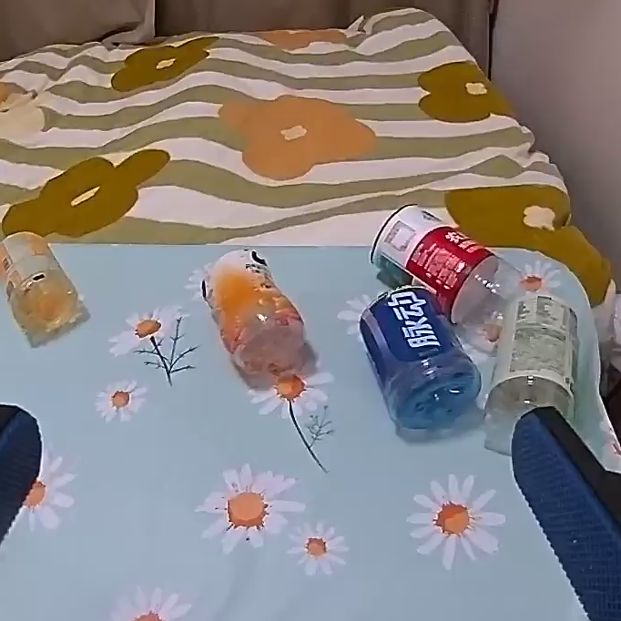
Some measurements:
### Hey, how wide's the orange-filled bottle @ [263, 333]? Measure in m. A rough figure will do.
0.06 meters

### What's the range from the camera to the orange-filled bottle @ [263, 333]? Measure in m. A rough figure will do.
0.39 meters

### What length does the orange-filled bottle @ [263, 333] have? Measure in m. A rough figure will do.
0.10 meters

